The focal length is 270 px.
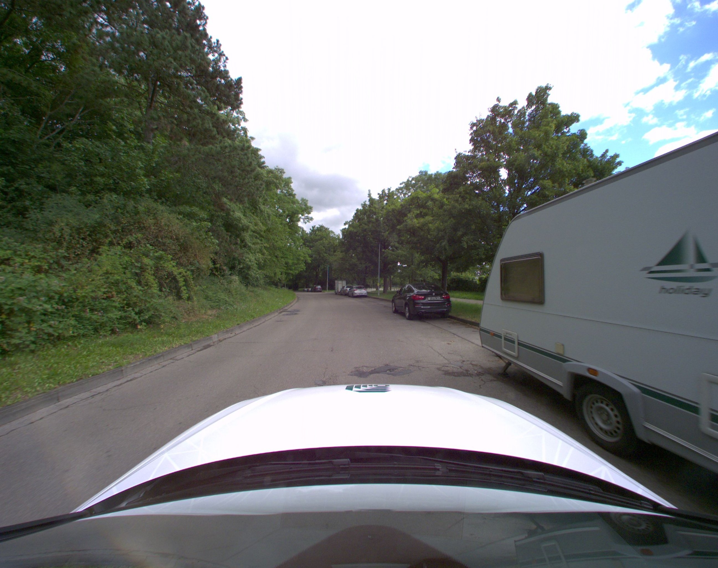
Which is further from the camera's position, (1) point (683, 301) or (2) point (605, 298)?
(2) point (605, 298)

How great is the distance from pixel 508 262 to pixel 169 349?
6987mm

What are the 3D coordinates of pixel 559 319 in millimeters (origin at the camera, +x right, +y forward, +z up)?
(2153, 2958, -405)

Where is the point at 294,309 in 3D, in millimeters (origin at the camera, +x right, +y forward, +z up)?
(-4946, 19048, -1857)

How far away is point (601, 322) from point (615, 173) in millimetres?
1285

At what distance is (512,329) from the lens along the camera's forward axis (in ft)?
12.6

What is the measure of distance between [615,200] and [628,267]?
58cm

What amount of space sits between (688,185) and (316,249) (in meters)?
61.7

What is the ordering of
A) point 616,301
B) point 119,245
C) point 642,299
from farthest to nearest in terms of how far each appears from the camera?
point 119,245 → point 616,301 → point 642,299

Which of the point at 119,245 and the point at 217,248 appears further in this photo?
the point at 217,248

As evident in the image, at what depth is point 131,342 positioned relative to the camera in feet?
18.8

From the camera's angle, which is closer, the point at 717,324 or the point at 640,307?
the point at 717,324

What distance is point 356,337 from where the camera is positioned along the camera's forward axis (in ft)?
25.5

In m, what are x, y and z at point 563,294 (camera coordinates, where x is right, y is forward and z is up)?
(2.16, 2.90, -0.13)

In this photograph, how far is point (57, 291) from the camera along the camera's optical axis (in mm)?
5298

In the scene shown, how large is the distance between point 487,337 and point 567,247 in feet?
7.19

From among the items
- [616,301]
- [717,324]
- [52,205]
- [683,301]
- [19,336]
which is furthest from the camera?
[52,205]

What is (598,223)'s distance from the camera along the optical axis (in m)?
2.46

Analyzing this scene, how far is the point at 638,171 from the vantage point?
6.93 feet

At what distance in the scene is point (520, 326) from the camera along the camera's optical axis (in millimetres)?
3684

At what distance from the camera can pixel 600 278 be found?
2.47 m

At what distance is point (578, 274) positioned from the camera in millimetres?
2690

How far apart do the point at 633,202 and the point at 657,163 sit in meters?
0.29
